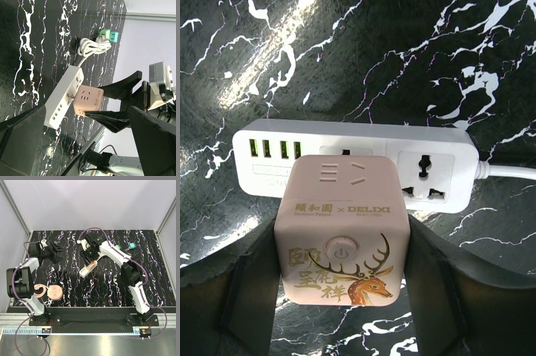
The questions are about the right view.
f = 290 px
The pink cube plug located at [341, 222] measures 2 inches across.
